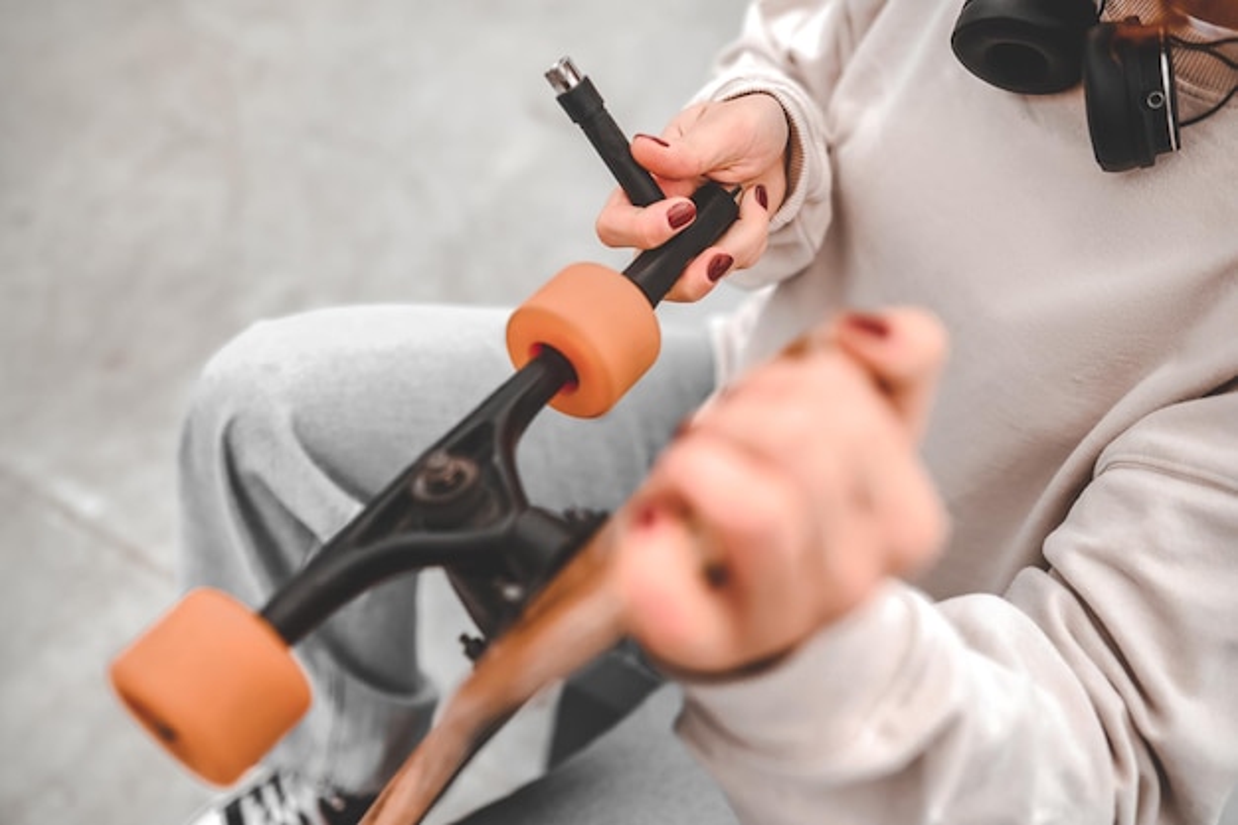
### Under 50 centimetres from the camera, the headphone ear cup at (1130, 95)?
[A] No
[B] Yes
A

